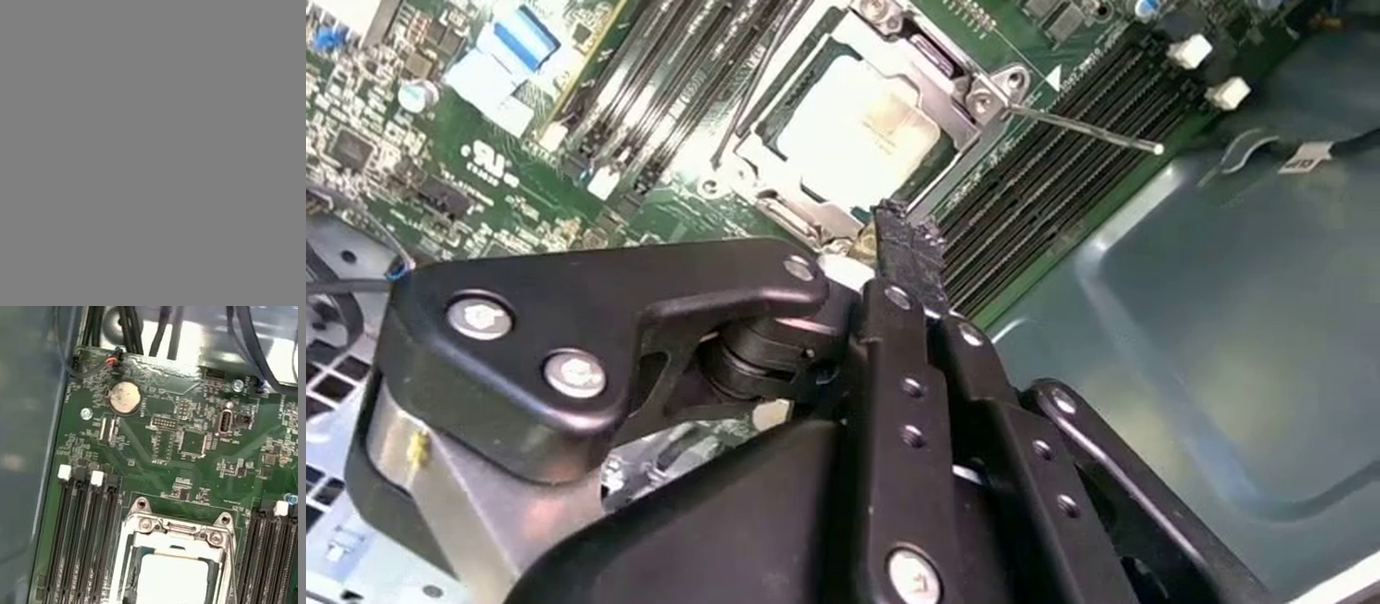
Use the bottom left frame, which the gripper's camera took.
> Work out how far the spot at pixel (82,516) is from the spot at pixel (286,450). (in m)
~0.140 metres.
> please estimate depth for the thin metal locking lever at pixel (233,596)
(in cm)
~23.3 centimetres.
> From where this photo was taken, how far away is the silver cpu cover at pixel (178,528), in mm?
~232 millimetres.
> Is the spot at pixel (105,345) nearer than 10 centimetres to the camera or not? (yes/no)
No.
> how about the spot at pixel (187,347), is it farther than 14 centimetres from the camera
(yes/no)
Yes.
